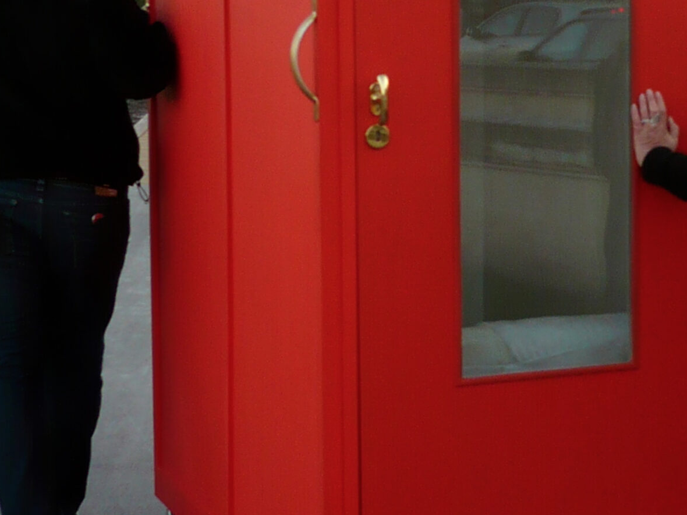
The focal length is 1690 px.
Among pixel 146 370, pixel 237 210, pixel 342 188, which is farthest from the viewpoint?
pixel 146 370

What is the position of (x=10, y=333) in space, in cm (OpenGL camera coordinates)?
(-87, -20, -453)

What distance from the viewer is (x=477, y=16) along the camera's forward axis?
3598 millimetres

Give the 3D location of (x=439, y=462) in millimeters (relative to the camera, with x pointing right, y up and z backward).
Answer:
(205, -440, -3620)

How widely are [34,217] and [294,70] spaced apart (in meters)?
1.24

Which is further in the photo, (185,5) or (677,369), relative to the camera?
(185,5)

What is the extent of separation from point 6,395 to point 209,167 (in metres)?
0.84

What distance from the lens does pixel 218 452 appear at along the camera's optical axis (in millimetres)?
4348

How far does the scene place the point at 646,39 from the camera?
11.9 feet

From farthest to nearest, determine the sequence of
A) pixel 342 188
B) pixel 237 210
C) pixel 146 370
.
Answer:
pixel 146 370, pixel 237 210, pixel 342 188

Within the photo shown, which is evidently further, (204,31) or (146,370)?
(146,370)

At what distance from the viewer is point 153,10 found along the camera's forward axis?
4777 millimetres

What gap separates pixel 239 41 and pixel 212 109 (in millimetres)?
274

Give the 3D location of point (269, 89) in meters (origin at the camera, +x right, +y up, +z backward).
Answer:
(-0.16, 0.38, -3.80)

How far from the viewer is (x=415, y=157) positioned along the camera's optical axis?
3524 millimetres

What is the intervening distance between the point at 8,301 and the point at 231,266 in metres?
0.69

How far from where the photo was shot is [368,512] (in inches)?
143

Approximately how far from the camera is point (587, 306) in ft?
12.3

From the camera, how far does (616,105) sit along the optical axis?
368cm

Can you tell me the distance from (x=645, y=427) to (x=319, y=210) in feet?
2.91

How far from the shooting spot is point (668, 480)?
148 inches

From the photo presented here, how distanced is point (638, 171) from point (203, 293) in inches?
50.7

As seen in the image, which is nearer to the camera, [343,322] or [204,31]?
[343,322]
